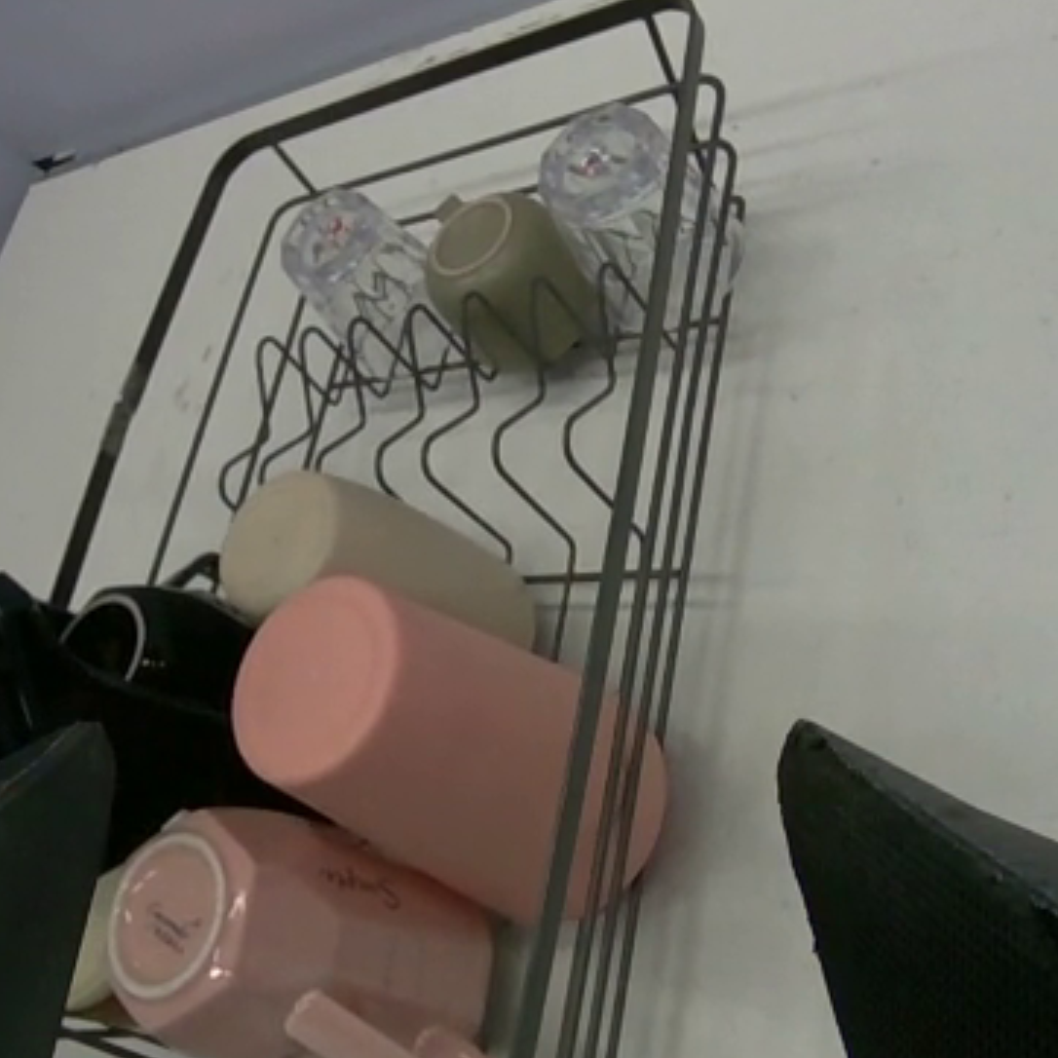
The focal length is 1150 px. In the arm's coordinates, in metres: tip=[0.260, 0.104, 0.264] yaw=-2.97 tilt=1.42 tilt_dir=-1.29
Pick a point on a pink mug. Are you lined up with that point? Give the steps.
Pink mug: at (273, 948)
Spot straight below the gripper: (944, 981)
Error right in the image ≈ -0.150 m
Error up in the image ≈ 0.007 m
Image right, in the arm's axes = (cos(yaw), sin(yaw)) = (cos(-2.97), sin(-2.97)) = (-0.985, -0.171)
Image up, in the arm's axes = (-sin(yaw), cos(yaw)) = (0.171, -0.985)
Move = error right · image right + error up · image up = -0.150 · (-0.985, -0.171) + 0.007 · (0.171, -0.985) = (0.149, 0.019) m
Goal = tip + move = (0.260, 0.104) + (0.149, 0.019) = (0.409, 0.123) m
Distance to move = √(0.149² + 0.019²) = 0.150 m
Lined up (within 0.02 m)? 0.150 ≥ 0.02, so no
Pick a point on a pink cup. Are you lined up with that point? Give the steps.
Pink cup: at (416, 729)
Spot straight below the gripper: (944, 981)
Error right in the image ≈ -0.088 m
Error up in the image ≈ 0.053 m
Image right, in the arm's axes = (cos(yaw), sin(yaw)) = (cos(-2.97), sin(-2.97)) = (-0.985, -0.171)
Image up, in the arm's axes = (-sin(yaw), cos(yaw)) = (0.171, -0.985)
Move = error right · image right + error up · image up = -0.088 · (-0.985, -0.171) + 0.053 · (0.171, -0.985) = (0.096, -0.037) m
Goal = tip + move = (0.260, 0.104) + (0.096, -0.037) = (0.356, 0.067) m
Distance to move = √(0.096² + (-0.037)²) = 0.103 m
Lined up (within 0.02 m)? 0.103 ≥ 0.02, so no
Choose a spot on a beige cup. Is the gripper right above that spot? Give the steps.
Beige cup: at (305, 530)
Spot straight below the gripper: (944, 981)
Error right in the image ≈ -0.143 m
Error up in the image ≈ 0.136 m
Image right, in the arm's axes = (cos(yaw), sin(yaw)) = (cos(-2.97), sin(-2.97)) = (-0.985, -0.171)
Image up, in the arm's axes = (-sin(yaw), cos(yaw)) = (0.171, -0.985)
Move = error right · image right + error up · image up = -0.143 · (-0.985, -0.171) + 0.136 · (0.171, -0.985) = (0.164, -0.110) m
Goal = tip + move = (0.260, 0.104) + (0.164, -0.110) = (0.424, -0.006) m
Distance to move = √(0.164² + (-0.110)²) = 0.197 m
Lined up (within 0.02 m)? 0.197 ≥ 0.02, so no
